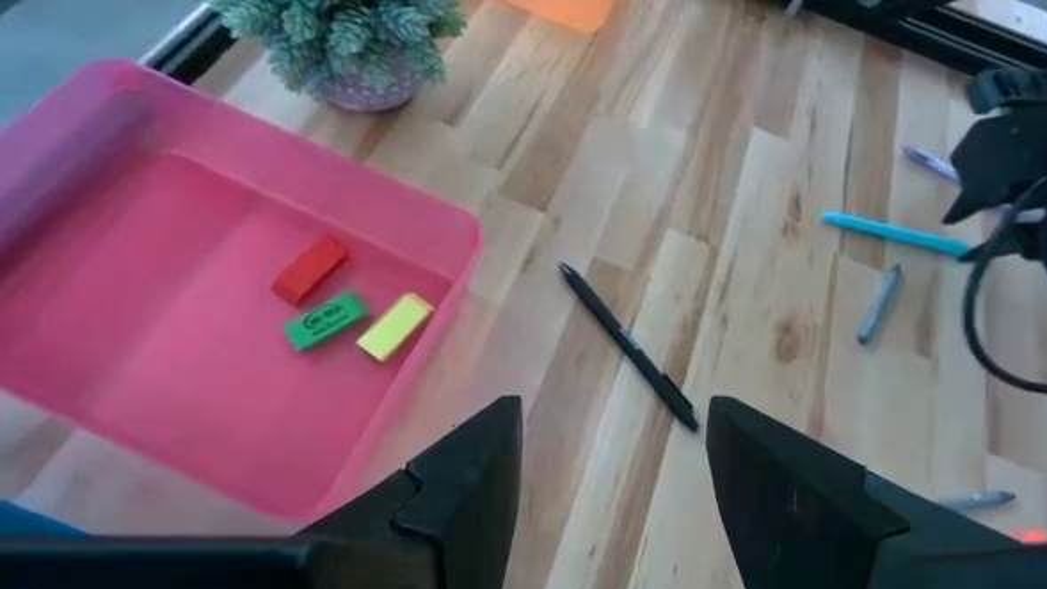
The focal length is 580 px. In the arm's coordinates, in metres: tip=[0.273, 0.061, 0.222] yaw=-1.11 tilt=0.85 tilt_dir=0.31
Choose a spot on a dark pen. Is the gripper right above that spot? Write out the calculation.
Dark pen: pixel (658, 379)
Spot straight below the gripper: (518, 562)
Gap right in the picture: about 0.086 m
Gap up in the picture: about 0.112 m
Picture right, in the arm's axes = (cos(yaw), sin(yaw)) = (cos(-1.11), sin(-1.11)) = (0.445, -0.896)
Picture up, in the arm's axes = (-sin(yaw), cos(yaw)) = (0.896, 0.445)
Move = gap right * picture right + gap up * picture up = 0.086 * (0.445, -0.896) + 0.112 * (0.896, 0.445) = (0.139, -0.027) m
Goal = tip + move = (0.273, 0.061) + (0.139, -0.027) = (0.412, 0.034) m
Length of the move = sqrt(0.139^2 + (-0.027)^2) = 0.142 m
Lined up (within 0.02 m)? 0.142 >= 0.02, so no
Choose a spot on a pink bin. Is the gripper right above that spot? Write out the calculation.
Pink bin: pixel (167, 198)
Spot straight below the gripper: (518, 562)
Gap right in the picture: about -0.241 m
Gap up in the picture: about 0.214 m
Picture right, in the arm's axes = (cos(yaw), sin(yaw)) = (cos(-1.11), sin(-1.11)) = (0.445, -0.896)
Picture up, in the arm's axes = (-sin(yaw), cos(yaw)) = (0.896, 0.445)
Move = gap right * picture right + gap up * picture up = -0.241 * (0.445, -0.896) + 0.214 * (0.896, 0.445) = (0.084, 0.311) m
Goal = tip + move = (0.273, 0.061) + (0.084, 0.311) = (0.357, 0.372) m
Length of the move = sqrt(0.084^2 + 0.311^2) = 0.322 m
Lined up (within 0.02 m)? 0.322 >= 0.02, so no
